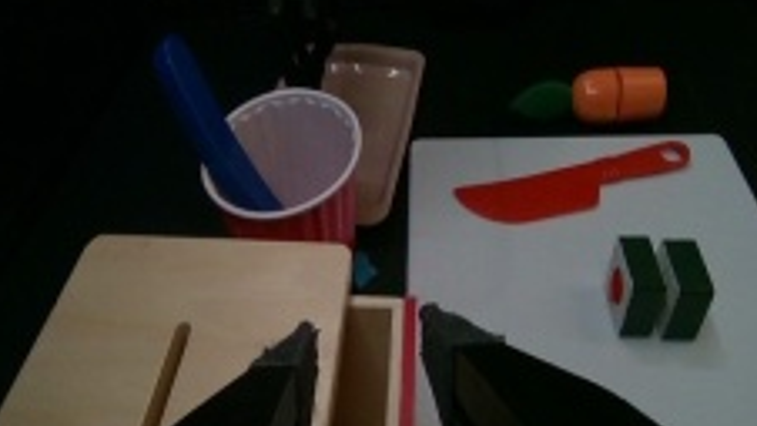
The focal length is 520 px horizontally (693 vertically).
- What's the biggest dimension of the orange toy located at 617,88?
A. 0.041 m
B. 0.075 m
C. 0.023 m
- B. 0.075 m
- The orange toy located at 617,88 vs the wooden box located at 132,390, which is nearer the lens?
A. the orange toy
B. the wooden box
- B. the wooden box
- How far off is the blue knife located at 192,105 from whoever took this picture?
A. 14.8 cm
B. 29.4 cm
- B. 29.4 cm
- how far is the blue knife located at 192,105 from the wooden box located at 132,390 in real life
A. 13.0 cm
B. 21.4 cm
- A. 13.0 cm
